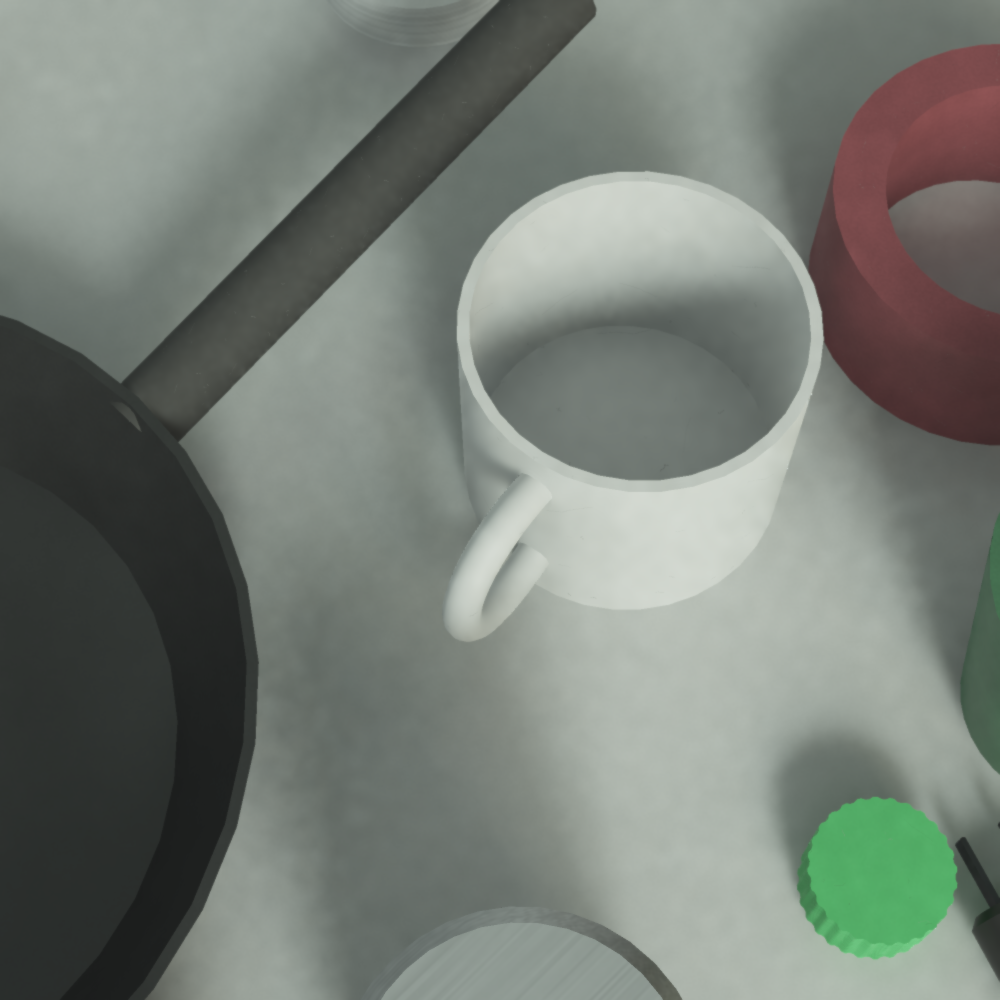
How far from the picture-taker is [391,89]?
0.583m

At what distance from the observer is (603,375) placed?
537mm

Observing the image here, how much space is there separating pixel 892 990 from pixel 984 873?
0.038m

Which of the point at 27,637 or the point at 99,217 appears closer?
the point at 27,637

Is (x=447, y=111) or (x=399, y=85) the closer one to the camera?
(x=447, y=111)

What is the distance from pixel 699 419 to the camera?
531 millimetres

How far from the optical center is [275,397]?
53.9 centimetres

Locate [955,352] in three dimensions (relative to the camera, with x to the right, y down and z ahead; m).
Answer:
(0.121, -0.039, 0.492)

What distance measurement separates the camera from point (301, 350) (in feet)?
1.790

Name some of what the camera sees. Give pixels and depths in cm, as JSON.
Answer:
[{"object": "cap", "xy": [876, 878], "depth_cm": 46.2}]

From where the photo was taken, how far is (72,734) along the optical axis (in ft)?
1.622

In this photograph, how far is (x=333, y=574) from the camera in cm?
51.7

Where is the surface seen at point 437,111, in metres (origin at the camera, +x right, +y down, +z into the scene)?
(-0.017, -0.105, 0.501)

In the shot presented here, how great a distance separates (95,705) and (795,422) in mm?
201

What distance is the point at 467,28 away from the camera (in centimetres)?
58.8

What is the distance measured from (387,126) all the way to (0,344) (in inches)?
4.75

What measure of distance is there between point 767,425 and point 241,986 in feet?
0.693

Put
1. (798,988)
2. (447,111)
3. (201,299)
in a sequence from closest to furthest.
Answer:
(798,988) < (447,111) < (201,299)
